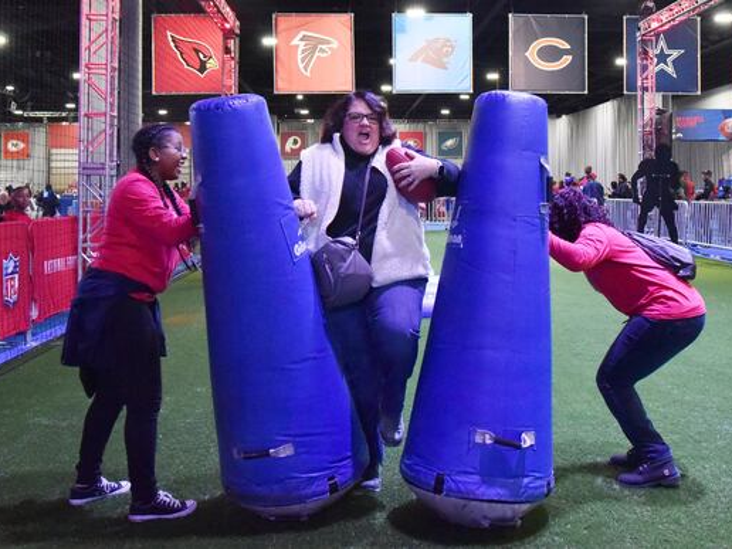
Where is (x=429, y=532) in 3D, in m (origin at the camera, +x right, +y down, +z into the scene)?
(0.25, 1.00, 3.06)

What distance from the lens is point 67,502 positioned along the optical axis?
137 inches

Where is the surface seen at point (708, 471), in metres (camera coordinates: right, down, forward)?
(1.64, 0.94, 3.76)

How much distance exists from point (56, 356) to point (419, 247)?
4.96 metres

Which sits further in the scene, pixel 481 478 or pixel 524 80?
pixel 524 80

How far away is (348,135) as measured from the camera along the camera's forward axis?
320cm

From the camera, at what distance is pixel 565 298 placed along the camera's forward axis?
10.2 m

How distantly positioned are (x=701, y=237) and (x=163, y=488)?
51.7ft

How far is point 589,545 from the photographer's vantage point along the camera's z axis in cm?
295

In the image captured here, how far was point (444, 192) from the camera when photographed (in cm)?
320

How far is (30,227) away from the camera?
7.70 metres

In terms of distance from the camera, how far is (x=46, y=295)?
820 centimetres

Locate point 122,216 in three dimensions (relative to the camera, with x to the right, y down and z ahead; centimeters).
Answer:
(-96, -23, 312)

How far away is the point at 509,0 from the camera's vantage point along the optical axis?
20427 mm

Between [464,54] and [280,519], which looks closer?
[280,519]

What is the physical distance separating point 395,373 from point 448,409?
0.87 feet

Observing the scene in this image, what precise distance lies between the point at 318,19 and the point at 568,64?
489cm

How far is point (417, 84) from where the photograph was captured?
15.1 m

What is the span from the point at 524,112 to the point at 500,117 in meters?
0.09

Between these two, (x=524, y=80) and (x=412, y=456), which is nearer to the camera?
(x=412, y=456)

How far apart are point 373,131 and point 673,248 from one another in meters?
1.51
